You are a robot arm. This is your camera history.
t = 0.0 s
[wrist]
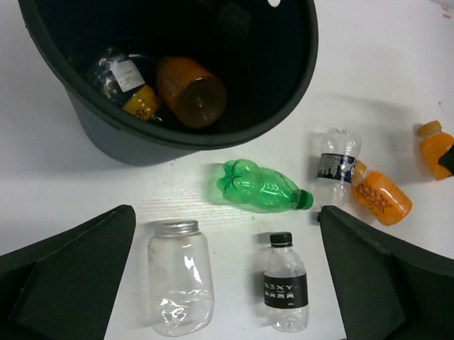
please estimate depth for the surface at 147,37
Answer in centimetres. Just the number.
39.5

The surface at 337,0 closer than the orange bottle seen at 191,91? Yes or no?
no

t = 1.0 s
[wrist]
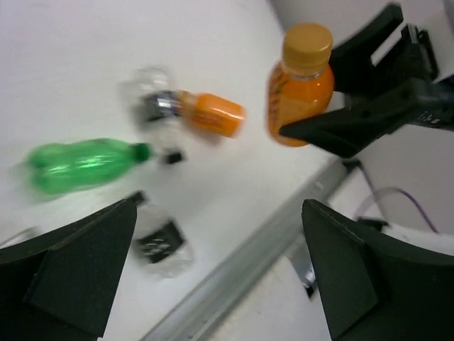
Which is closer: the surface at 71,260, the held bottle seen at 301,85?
surface at 71,260

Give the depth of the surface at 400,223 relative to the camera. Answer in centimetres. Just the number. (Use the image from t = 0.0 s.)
58.2

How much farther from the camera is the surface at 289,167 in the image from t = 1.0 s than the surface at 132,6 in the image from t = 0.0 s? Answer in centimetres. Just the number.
31.3

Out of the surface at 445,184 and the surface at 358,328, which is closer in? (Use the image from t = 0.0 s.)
surface at 358,328

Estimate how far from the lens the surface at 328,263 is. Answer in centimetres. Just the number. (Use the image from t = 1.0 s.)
11.0

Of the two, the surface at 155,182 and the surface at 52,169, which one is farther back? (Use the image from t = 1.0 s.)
surface at 155,182

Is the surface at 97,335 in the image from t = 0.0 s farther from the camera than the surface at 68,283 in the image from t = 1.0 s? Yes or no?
yes

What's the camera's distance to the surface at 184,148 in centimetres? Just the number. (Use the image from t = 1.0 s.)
49.0

